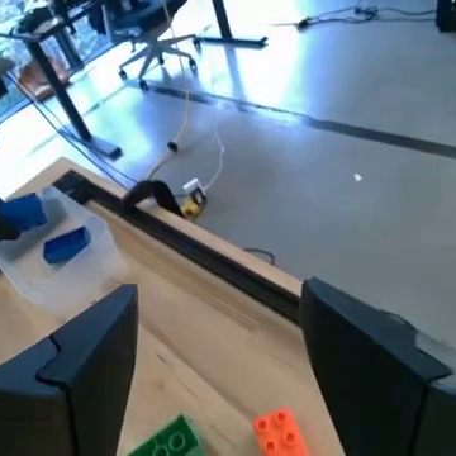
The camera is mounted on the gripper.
Does a forward move of 30 centimeters leave the gripper's fingertips short of the green block at (175, 435)? Return a boolean.
false
Say the robot moves its gripper 7 centimeters forward in the direction it's pointing. Would the fingertips end up past where they'd be level with the orange block at (280, 437)? Return a boolean.
false
quick one: does the orange block at (280, 437) move right or left to get to the green block at (175, 435)?
left
